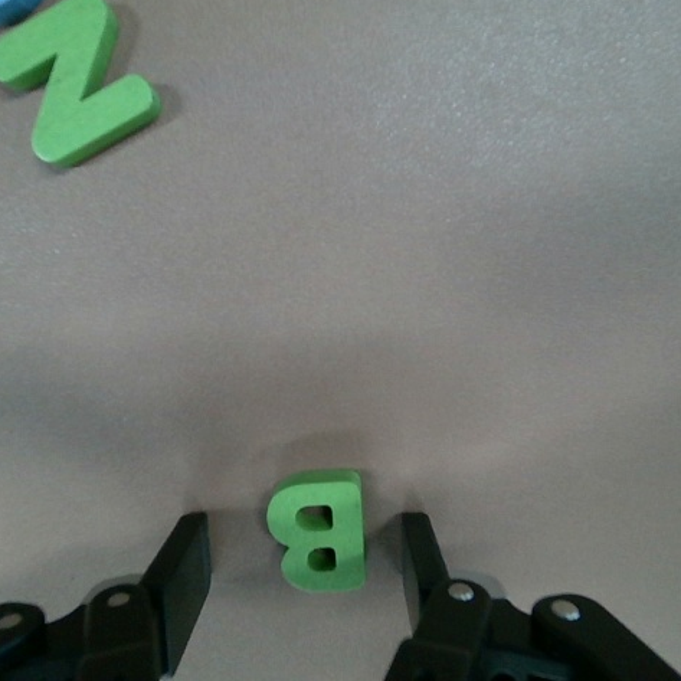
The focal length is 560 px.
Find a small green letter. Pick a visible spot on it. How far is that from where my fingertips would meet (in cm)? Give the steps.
Where the fingertips would meet: at (303, 540), depth ≈ 16.4 cm
Small green letter: at (316, 507), depth ≈ 14.8 cm
Forward = object depth - fingertip depth = 14.8 - 16.4 = -1.6 cm
Right of the fingertips ≈ 0.4 cm
Down from the fingertips ≈ -1.5 cm
Total distance = √(forward² + right² + down²) = √((-1.6)² + 0.4² + (-1.5)²) = 2.2 cm
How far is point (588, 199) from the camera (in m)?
0.138
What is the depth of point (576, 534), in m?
0.153
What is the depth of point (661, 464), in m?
0.149
